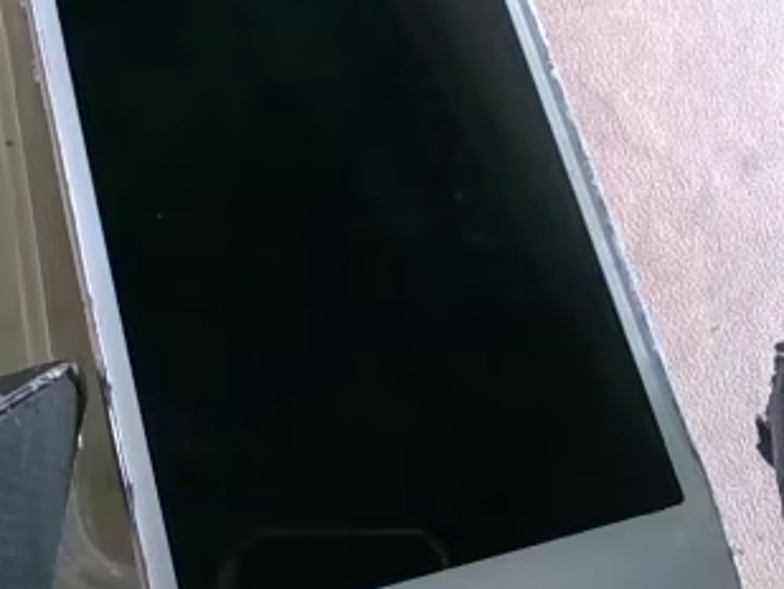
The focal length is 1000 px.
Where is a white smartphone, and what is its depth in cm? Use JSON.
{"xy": [427, 514], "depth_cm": 9.9}
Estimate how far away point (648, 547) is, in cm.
9.9
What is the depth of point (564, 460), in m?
0.102
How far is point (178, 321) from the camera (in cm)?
10.3
